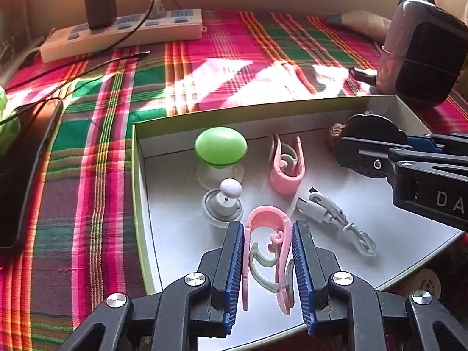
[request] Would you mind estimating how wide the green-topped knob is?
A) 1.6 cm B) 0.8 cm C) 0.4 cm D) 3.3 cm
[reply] D) 3.3 cm
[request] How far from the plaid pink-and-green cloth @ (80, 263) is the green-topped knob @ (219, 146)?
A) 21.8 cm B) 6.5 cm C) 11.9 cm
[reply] C) 11.9 cm
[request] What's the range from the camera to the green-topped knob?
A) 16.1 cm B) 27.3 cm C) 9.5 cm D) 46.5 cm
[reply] A) 16.1 cm
